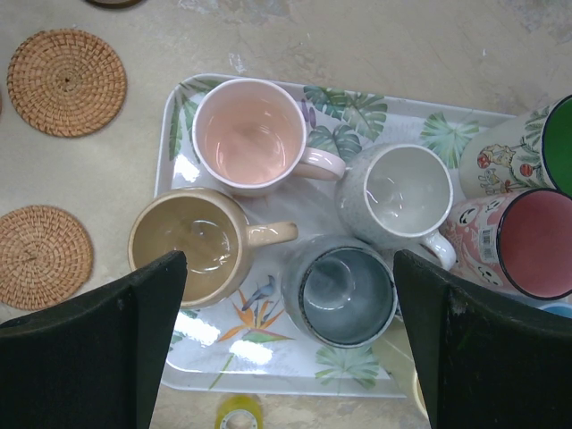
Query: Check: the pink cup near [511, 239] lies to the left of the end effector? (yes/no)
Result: no
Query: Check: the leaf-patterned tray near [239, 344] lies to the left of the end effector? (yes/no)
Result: yes
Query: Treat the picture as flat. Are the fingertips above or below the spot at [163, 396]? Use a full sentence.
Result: The fingertips appear above the spot at [163, 396] in the picture.
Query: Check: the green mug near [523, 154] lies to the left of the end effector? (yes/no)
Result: no
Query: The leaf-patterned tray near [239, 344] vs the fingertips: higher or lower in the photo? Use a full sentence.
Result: In the photo, the leaf-patterned tray near [239, 344] appears lower than the fingertips.
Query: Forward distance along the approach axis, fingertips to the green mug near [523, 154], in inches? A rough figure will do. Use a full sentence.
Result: Along the gripper's pointing direction, the green mug near [523, 154] lies ahead of the fingertips by 6 in.
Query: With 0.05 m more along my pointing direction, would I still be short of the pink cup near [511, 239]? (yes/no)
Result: yes
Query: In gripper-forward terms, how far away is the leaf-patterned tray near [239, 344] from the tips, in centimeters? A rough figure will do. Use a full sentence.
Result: In the pointing direction, the distance still to close between the jaws and the leaf-patterned tray near [239, 344] is 4 cm.
